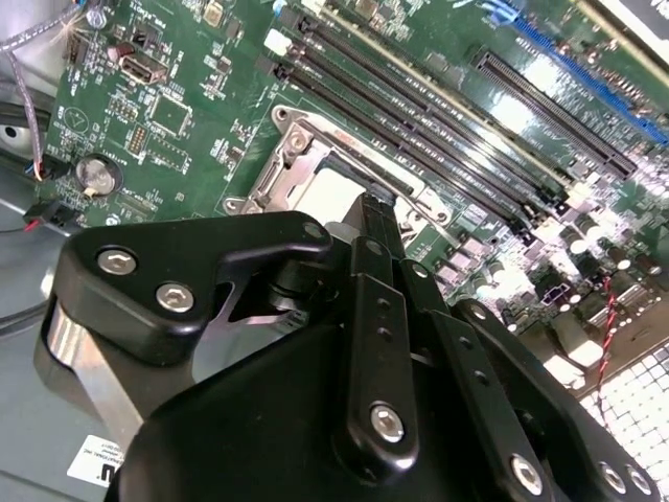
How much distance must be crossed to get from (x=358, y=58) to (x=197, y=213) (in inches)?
4.53

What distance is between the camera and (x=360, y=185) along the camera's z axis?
19.8 centimetres

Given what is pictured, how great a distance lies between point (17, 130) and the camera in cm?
21.9

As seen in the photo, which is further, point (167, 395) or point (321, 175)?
point (321, 175)

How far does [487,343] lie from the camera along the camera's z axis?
110 mm

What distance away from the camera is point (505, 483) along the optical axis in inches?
2.40

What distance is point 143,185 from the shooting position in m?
0.216

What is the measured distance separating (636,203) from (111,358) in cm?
23.3

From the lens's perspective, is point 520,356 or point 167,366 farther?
point 520,356

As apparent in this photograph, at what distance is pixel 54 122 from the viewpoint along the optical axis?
7.97 inches

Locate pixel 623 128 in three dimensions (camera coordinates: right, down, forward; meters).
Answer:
(0.130, -0.054, 0.184)

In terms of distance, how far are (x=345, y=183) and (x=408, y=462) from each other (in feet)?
0.497

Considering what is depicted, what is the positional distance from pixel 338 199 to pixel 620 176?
129 mm

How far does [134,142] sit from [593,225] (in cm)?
23.1

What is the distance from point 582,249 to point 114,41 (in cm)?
24.2

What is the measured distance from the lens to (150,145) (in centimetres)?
20.5

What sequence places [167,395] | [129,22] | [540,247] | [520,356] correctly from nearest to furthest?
[167,395] → [520,356] → [129,22] → [540,247]

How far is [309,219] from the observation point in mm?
121

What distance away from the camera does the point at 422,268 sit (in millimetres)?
131

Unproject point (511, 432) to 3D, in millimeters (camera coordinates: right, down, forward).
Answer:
(32, 33, 73)

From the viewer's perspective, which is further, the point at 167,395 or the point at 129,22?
the point at 129,22

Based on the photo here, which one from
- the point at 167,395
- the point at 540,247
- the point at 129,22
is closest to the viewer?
the point at 167,395

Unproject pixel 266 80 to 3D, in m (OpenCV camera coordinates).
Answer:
(-0.030, -0.075, 0.184)
